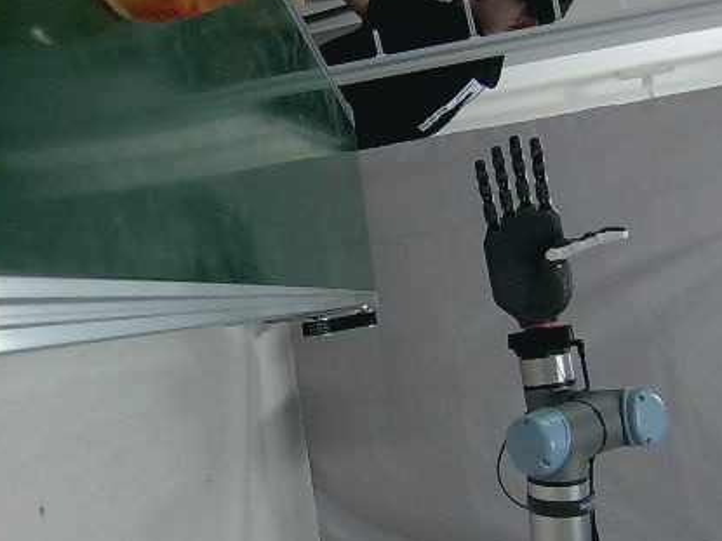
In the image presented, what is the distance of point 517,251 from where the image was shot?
1050 millimetres

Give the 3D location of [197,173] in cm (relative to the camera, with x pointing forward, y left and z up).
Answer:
(36.7, 7.5, 4.4)

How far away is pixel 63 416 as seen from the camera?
1.969 ft

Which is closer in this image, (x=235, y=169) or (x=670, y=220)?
(x=235, y=169)

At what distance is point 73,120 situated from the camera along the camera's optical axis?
0.240 metres

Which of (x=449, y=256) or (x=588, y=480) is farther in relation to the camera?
(x=449, y=256)

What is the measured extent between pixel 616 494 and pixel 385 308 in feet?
1.745

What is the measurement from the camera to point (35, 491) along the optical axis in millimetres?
544

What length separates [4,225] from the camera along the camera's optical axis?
0.191 metres

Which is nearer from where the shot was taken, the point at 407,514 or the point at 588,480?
the point at 588,480

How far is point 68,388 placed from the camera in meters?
0.617

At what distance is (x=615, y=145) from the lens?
1.459 metres

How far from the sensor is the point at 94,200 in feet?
0.811

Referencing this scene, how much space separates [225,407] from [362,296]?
229 millimetres

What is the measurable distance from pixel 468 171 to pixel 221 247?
113.7 centimetres

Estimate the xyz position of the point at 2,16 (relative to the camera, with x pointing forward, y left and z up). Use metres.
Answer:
(0.205, 0.092, 0.065)

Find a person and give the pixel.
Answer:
[453, 16]

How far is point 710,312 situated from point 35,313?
141.6 centimetres
